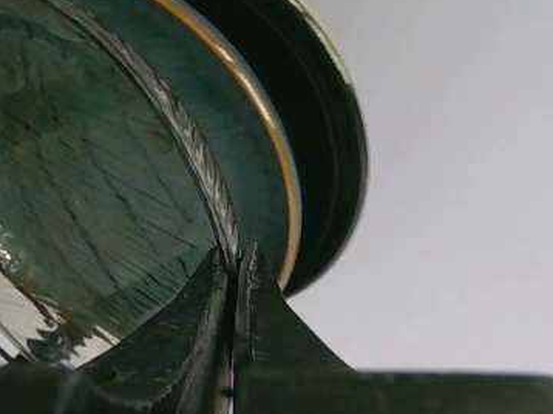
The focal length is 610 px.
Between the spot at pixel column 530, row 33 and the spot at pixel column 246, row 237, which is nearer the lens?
the spot at pixel column 246, row 237
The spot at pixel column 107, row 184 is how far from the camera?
about 16.4 centimeters
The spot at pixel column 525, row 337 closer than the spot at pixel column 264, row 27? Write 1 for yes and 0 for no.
0
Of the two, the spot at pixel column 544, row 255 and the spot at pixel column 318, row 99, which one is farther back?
the spot at pixel column 544, row 255
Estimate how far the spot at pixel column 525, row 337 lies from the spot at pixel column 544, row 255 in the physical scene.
about 5.7 centimeters
